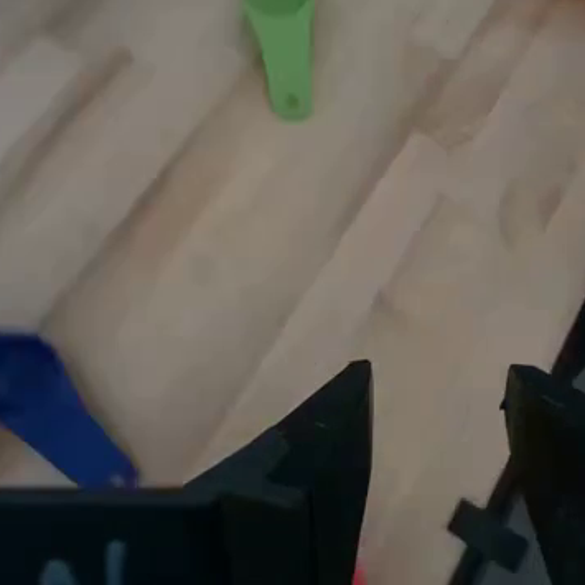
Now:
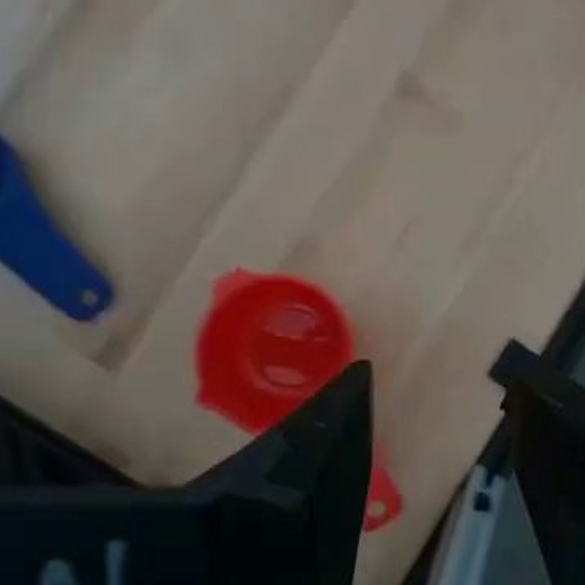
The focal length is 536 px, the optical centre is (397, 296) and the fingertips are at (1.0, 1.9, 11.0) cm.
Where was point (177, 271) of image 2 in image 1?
[196, 454]
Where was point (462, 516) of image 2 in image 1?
out of view
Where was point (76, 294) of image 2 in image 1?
[104, 478]
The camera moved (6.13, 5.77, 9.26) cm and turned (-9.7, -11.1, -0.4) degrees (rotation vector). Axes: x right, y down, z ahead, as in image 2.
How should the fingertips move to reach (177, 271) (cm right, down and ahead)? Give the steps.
In image 1: (196, 454)
Lens distortion: small
With the camera's turn undone = (196, 454) rotated by (9.7, 11.1, 0.4) degrees = (312, 353)
Disparity in x = 312 − 177 = 135 px
Pixels from centre = 312 − 397 = -85 px
Depth = (focal length × move right − pixels from centre × move ahead) / disparity = (536 × 6.13 − (-85) × 9.26) / 135 = (3285.68 − (-787.1)) / 135 = 4072.78 / 135 = 30.2 cm
Right of the camera = (x − centre x) × depth / focal length = (177 − 397) × 30.2 / 536 = -12.4 cm
Down from the camera = (y − centre y) × depth / focal length = (271 − 296) × 30.2 / 536 = -1.4 cm
From the fingertips = (right, down, depth) − fingertips = (-12.4, -1.4, 30.2) − (1.0, 1.9, 11.0) = (-13.4, -3.3, 19.2) cm
Between the fingers? no
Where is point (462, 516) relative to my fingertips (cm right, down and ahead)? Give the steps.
In image 1: out of view, so can't triangulate
Estimated depth ≈ 28.1 cm
Right of the camera = (x − centre x) × depth / focal length = (462 − 397) × 28.1 / 536 = 3.4 cm
Down from the camera = (y − centre y) × depth / focal length = (516 − 296) × 28.1 / 536 = 11.5 cm
From the fingertips = (right, down, depth) − fingertips = (3.4, 11.5, 28.1) − (1.0, 1.9, 11.0) = (2.4, 9.6, 17.1) cm
Between the fingers? no
